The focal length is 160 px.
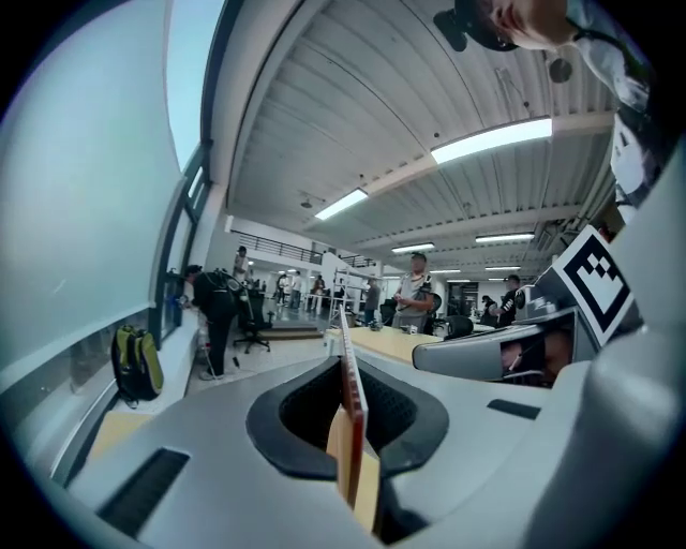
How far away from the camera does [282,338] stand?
3.098 metres

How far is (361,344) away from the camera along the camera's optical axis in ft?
3.971

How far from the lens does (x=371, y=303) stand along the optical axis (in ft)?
13.432

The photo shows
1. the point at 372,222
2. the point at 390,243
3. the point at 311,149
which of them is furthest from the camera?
the point at 390,243

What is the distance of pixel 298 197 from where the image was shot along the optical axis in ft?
9.200

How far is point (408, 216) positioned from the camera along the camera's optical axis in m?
3.008

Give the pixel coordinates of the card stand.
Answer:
(349,375)

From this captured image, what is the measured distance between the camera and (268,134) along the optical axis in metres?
1.429

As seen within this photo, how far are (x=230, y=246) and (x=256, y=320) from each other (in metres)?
1.282

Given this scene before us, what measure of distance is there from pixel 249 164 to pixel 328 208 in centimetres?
139.7

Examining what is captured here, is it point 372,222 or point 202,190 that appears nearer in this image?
point 202,190

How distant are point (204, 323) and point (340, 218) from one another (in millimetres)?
3189

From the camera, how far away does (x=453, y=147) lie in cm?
103.7

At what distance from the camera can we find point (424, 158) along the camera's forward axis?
1544 millimetres

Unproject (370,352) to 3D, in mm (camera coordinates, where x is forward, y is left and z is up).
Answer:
(1134, -221, -543)

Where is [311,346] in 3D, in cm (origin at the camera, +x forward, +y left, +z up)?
(297.8, 56.2, -131.0)

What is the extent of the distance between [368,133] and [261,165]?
1567 millimetres

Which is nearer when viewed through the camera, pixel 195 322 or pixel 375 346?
pixel 375 346
